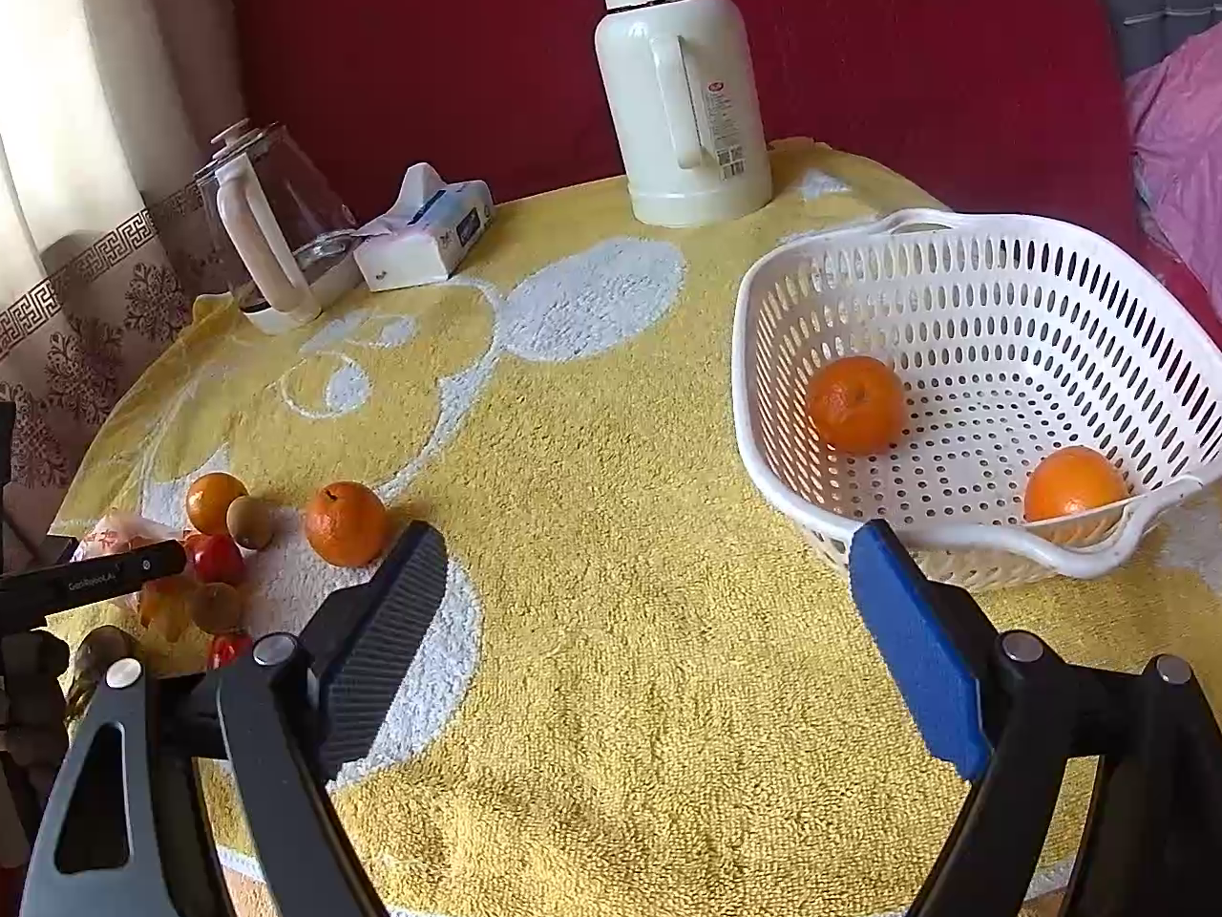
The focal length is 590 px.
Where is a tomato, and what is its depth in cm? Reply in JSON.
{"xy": [217, 559], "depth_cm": 23.0}
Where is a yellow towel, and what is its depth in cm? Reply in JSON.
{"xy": [651, 744], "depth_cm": 15.3}
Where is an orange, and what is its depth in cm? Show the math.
Location: (853, 399)
Edges: (855, 355), (855, 454)
Apparent span = 454 - 355 = 99 px
True span: about 3.8 cm
Depth = focal length * true span / apparent span = 590 * 3.8 / 99 = 22.6 cm
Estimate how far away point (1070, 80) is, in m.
0.771
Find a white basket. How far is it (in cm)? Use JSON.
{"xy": [1022, 335], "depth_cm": 22.8}
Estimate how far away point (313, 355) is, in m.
0.413
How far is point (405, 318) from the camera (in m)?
0.431
